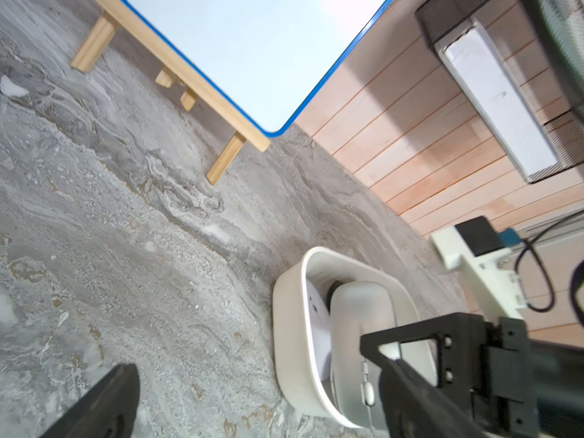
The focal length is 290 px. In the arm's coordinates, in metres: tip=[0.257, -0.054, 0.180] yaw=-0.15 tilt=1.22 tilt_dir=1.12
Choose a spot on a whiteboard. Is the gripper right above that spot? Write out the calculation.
Whiteboard: pixel (248, 22)
Where the gripper would land: (112, 407)
Gap right in the image ~ 0.002 m
Gap up in the image ~ 0.284 m
Image right, in the arm's axes = (cos(yaw), sin(yaw)) = (cos(-0.15), sin(-0.15)) = (0.989, -0.149)
Image up, in the arm's axes = (-sin(yaw), cos(yaw)) = (0.149, 0.989)
Move = gap right * image right + gap up * image up = 0.002 * (0.989, -0.149) + 0.284 * (0.149, 0.989) = (0.044, 0.281) m
Target = tip + move = (0.257, -0.054) + (0.044, 0.281) = (0.301, 0.227) m
Length of the move = sqrt(0.044**2 + 0.281**2) = 0.284 m
Lined up (within 0.02 m)? 0.284 >= 0.02, so no
